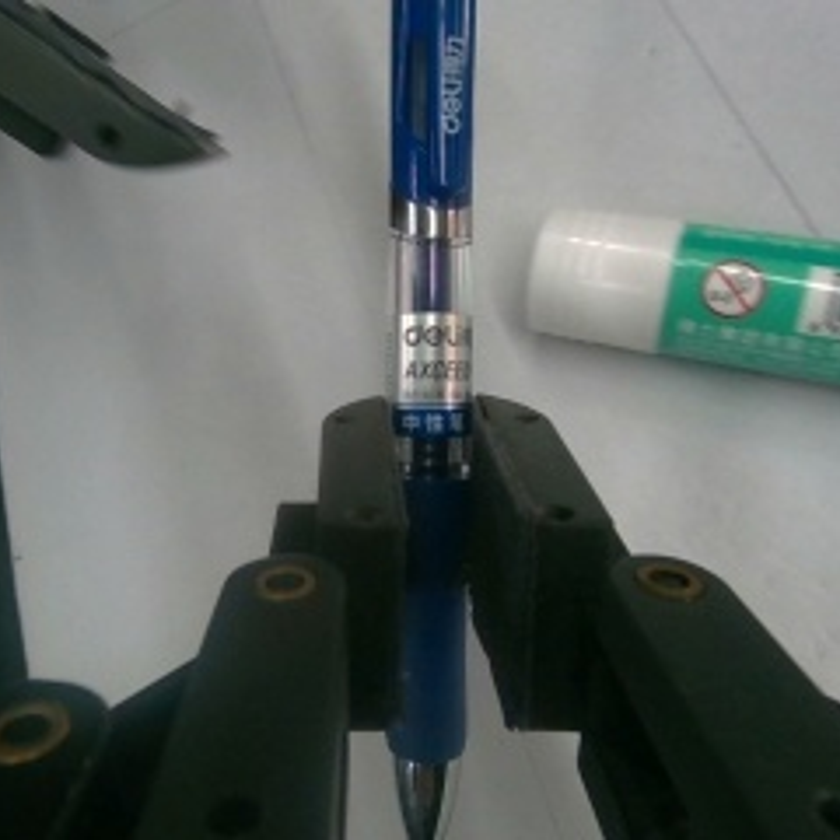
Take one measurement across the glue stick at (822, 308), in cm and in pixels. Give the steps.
Actual size ≈ 2.3 cm
Opposite edges: (812, 379), (832, 244)
Apparent size = √((832 − 812)² + (379 − 244)²) = 136 px
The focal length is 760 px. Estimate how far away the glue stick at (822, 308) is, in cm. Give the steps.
Distance from the camera = focal length × actual size ÷ apparent size = 760 × 2.3 ÷ 136 = 12.9 cm
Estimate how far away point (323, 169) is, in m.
0.196
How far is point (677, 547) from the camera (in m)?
0.147
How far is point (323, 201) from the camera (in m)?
0.193
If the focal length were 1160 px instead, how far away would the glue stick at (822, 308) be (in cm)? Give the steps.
Distance from the camera = focal length × actual size ÷ apparent size = 1160 × 2.3 ÷ 136 = 19.6 cm
